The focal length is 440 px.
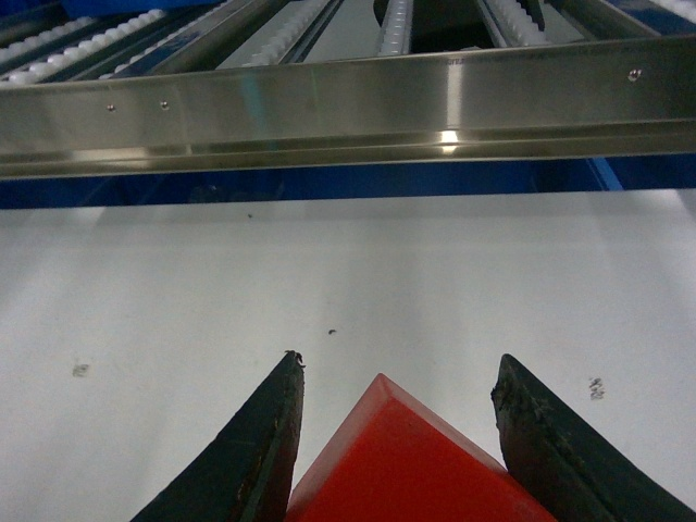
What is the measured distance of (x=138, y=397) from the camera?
0.387 m

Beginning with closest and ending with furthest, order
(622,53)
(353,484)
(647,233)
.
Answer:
(353,484), (622,53), (647,233)

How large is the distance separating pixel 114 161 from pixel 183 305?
0.171m

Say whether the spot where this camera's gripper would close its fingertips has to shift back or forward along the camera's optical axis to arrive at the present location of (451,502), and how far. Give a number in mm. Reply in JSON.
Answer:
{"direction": "back", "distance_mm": 33}

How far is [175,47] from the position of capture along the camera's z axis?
0.469 m

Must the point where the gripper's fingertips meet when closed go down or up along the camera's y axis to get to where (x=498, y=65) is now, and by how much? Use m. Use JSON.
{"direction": "up", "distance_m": 0.187}

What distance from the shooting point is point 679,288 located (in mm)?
391

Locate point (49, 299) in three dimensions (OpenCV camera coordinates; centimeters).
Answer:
(-33.9, 3.2, 47.7)

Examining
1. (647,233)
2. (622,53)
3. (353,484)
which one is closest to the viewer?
(353,484)

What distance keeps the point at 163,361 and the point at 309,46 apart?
0.502 m

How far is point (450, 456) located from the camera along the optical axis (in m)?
0.069

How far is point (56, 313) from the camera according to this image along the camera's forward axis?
46.2 centimetres

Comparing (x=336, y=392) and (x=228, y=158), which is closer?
(x=336, y=392)

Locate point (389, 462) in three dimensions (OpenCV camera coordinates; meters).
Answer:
(0.005, 0.030, 0.069)

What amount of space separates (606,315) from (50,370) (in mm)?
518

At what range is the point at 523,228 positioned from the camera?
456 mm

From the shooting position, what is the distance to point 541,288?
1.336 ft

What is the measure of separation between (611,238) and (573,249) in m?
0.042

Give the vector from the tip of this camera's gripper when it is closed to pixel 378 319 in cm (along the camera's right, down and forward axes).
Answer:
(1.1, 2.2, 30.6)

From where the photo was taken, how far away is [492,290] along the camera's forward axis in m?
0.412

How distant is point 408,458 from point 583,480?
26 millimetres

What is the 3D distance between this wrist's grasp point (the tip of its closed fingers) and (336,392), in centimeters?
27.7

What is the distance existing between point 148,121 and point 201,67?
11.4cm

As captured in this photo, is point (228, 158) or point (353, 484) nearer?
point (353, 484)

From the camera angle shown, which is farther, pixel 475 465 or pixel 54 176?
pixel 54 176

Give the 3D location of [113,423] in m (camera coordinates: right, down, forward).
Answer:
(-0.210, 0.132, 0.374)

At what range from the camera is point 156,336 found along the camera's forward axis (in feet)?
1.400
